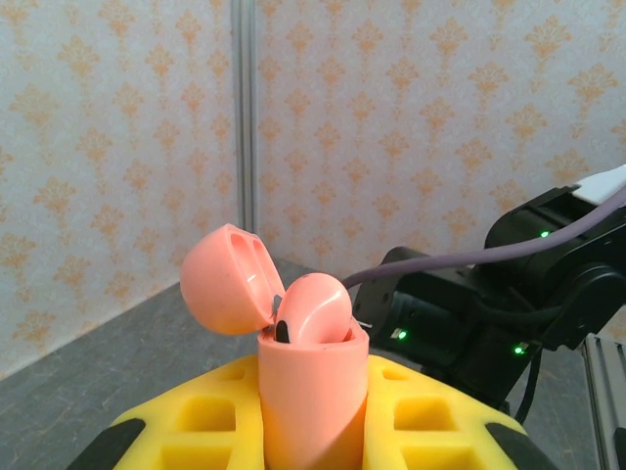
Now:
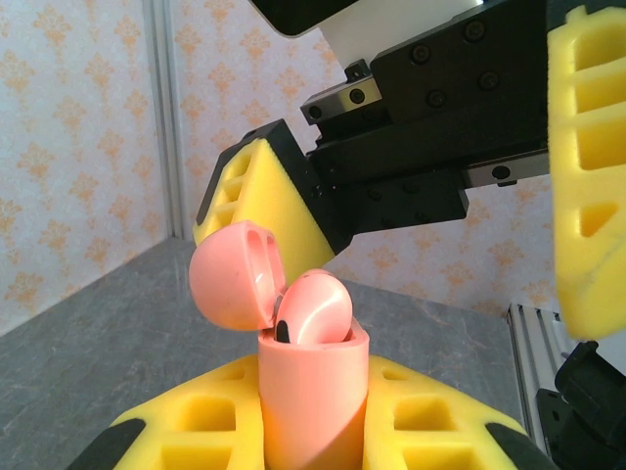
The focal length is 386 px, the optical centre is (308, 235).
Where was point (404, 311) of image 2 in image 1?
hidden
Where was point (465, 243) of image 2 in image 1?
hidden
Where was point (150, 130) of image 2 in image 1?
[230, 149]
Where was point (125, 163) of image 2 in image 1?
[208, 178]
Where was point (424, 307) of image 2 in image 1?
hidden
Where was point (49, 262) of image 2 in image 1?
[140, 264]
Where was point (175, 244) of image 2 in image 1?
hidden
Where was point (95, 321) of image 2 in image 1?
[175, 319]
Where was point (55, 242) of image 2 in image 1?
[146, 246]
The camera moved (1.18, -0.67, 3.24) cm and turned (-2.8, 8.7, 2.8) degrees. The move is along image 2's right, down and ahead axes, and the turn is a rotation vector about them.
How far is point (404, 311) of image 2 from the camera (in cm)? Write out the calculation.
In image 1: hidden, so can't triangulate
Depth by eye ≈ 66.2 cm
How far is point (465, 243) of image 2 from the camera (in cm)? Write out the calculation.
In image 1: hidden, so can't triangulate
Depth by eye ≈ 69.2 cm
